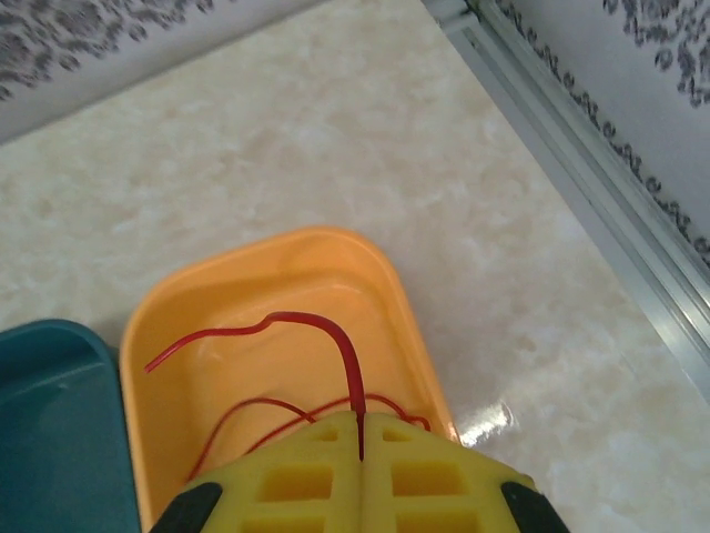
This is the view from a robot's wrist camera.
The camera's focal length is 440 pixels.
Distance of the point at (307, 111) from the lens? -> 36.3 cm.
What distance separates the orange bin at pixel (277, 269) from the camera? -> 28.2 cm.
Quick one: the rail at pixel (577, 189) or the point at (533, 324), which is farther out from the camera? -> The rail at pixel (577, 189).
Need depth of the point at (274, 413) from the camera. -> 28.6 cm.
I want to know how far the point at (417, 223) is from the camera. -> 32.3 cm.
